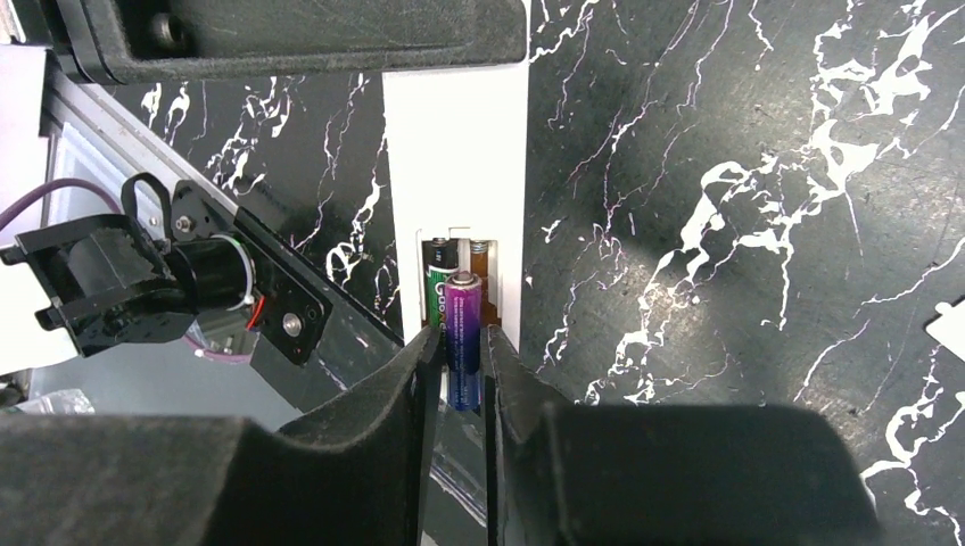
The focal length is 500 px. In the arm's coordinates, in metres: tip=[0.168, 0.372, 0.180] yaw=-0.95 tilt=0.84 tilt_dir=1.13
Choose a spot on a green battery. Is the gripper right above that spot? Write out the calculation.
Green battery: pixel (438, 298)
Spot straight below the gripper: (457, 336)
Offset right in the image ≈ -0.001 m
Offset up in the image ≈ 0.013 m
Image right, in the arm's axes = (cos(yaw), sin(yaw)) = (cos(-0.95), sin(-0.95)) = (0.582, -0.813)
Image up, in the arm's axes = (-sin(yaw), cos(yaw)) = (0.813, 0.582)
Move = offset right * image right + offset up * image up = -0.001 * (0.582, -0.813) + 0.013 * (0.813, 0.582) = (0.010, 0.008) m
Goal = tip + move = (0.168, 0.372) + (0.010, 0.008) = (0.178, 0.380) m
Length of the move = sqrt(0.010^2 + 0.008^2) = 0.013 m
Lined up (within 0.02 m)? 0.013 < 0.02, so yes
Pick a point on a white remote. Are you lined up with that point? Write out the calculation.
White remote: pixel (455, 148)
Spot straight below the gripper: (457, 336)
Offset right in the image ≈ 0.010 m
Offset up in the image ≈ 0.053 m
Image right, in the arm's axes = (cos(yaw), sin(yaw)) = (cos(-0.95), sin(-0.95)) = (0.582, -0.813)
Image up, in the arm's axes = (-sin(yaw), cos(yaw)) = (0.813, 0.582)
Move = offset right * image right + offset up * image up = 0.010 * (0.582, -0.813) + 0.053 * (0.813, 0.582) = (0.049, 0.023) m
Goal = tip + move = (0.168, 0.372) + (0.049, 0.023) = (0.217, 0.395) m
Length of the move = sqrt(0.049^2 + 0.023^2) = 0.054 m
Lined up (within 0.02 m)? 0.054 >= 0.02, so no
